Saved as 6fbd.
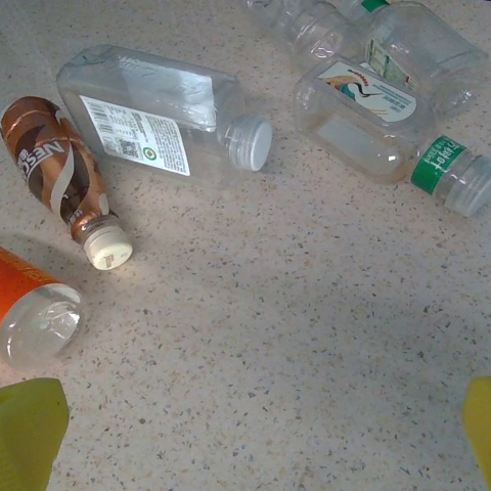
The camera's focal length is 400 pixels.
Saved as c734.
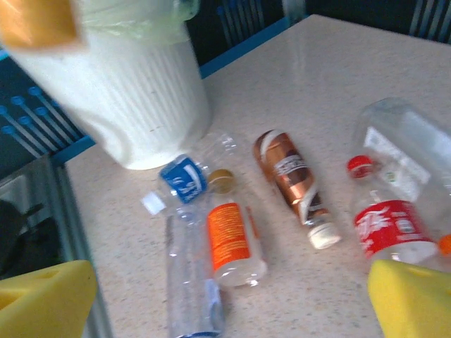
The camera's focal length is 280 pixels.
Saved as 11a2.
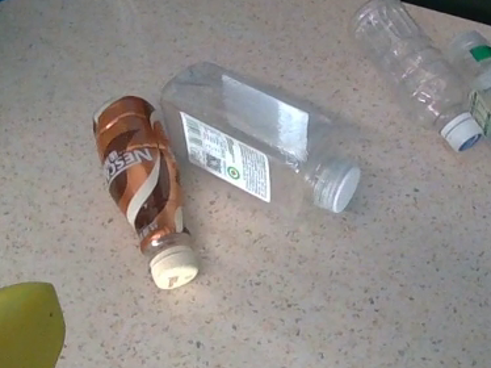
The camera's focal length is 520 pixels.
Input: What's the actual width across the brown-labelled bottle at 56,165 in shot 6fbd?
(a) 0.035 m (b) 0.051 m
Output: (b)
